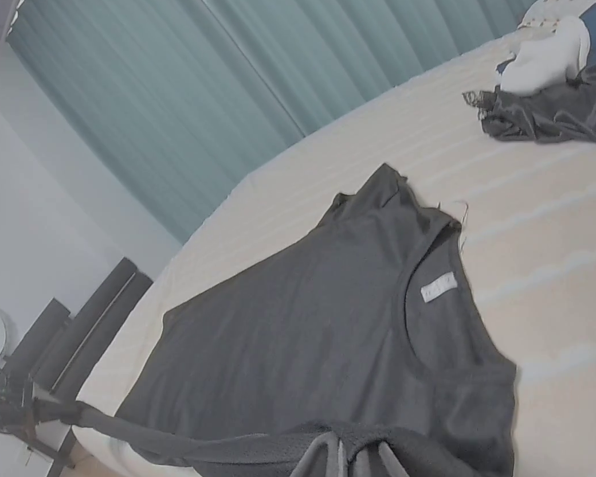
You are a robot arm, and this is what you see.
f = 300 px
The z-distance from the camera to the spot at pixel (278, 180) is 1065mm.
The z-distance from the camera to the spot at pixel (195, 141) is 2110mm.
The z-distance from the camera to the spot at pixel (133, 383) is 528mm.
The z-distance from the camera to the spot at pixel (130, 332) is 825mm.
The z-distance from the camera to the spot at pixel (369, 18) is 1324mm.
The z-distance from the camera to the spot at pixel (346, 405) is 204mm.
